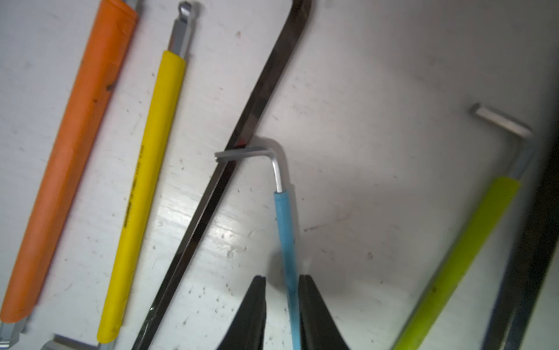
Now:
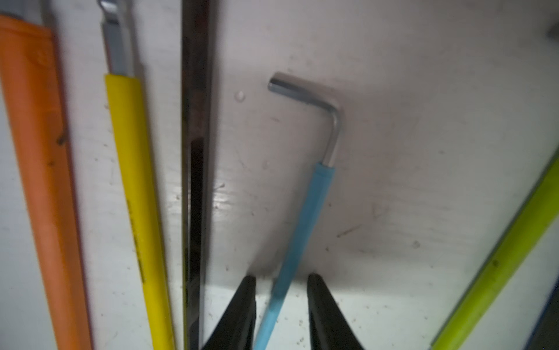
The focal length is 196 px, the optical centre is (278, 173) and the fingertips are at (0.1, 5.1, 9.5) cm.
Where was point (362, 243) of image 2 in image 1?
[325, 243]
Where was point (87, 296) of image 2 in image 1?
[61, 234]
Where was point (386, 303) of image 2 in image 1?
[339, 314]
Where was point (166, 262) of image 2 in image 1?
[149, 216]
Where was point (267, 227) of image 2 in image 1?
[248, 207]
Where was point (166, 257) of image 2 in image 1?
[151, 211]
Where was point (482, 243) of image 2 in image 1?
[423, 268]
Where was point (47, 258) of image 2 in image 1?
[51, 179]
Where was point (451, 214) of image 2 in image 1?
[399, 234]
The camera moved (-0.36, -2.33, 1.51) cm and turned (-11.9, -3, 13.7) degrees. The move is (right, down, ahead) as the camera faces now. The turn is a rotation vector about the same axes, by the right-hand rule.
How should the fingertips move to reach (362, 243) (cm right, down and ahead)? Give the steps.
Match in image 1: (325, 243)
Lens distortion: small
Corrected for the turn = (325, 243) rotated by (11.9, 3, -13.7) degrees = (344, 187)
Disparity in y = 187 - 243 = -56 px
Pixels from centre = 187 - 173 = 14 px
Depth = (focal length * move down - pixels from centre * move ahead) / disparity = (196 * (-2.33) - 14 * 1.51) / (-56) = (-456.68 - 21.14) / (-56) = -477.82 / (-56) = 8.5 cm
Right of the camera: about 3.7 cm
Down from the camera: about 2.8 cm
Offset = (right, down, depth) - fingertips = (3.7, 2.8, 8.5) - (0.1, 5.1, 9.5) = (3.6, -2.3, -1.0) cm
Would the fingertips close on that exact spot? no
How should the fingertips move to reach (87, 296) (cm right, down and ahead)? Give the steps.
Match in image 1: (61, 234)
Lens distortion: small
Corrected for the turn = (61, 234) rotated by (11.9, 3, -13.7) degrees = (108, 232)
Disparity in y = 232 - 296 = -64 px
Pixels from centre = 232 - 173 = 59 px
Depth = (focal length * move down - pixels from centre * move ahead) / disparity = (196 * (-2.33) - 59 * 1.51) / (-64) = (-456.68 - 89.09) / (-64) = -545.77 / (-64) = 8.5 cm
Right of the camera: about -8.4 cm
Down from the camera: about 5.0 cm
Offset = (right, down, depth) - fingertips = (-8.4, 5.0, 8.5) - (0.1, 5.1, 9.5) = (-8.5, -0.1, -1.0) cm
Would the fingertips close on that exact spot? no
